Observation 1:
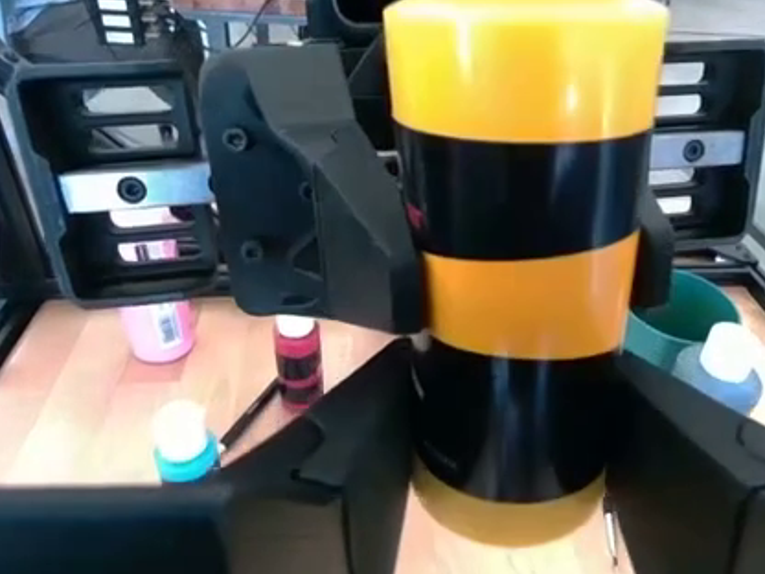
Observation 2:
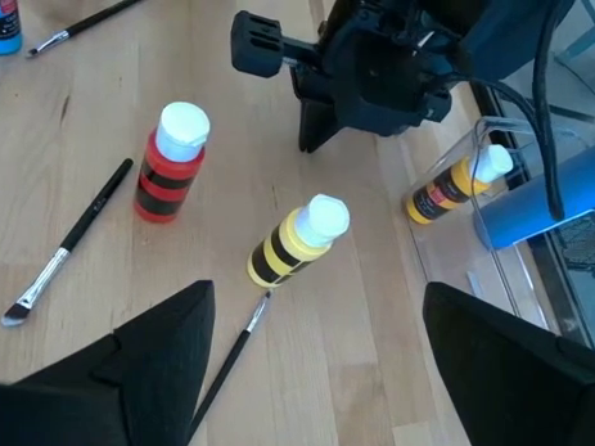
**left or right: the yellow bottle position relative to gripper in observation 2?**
Right.

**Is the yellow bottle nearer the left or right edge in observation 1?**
Right.

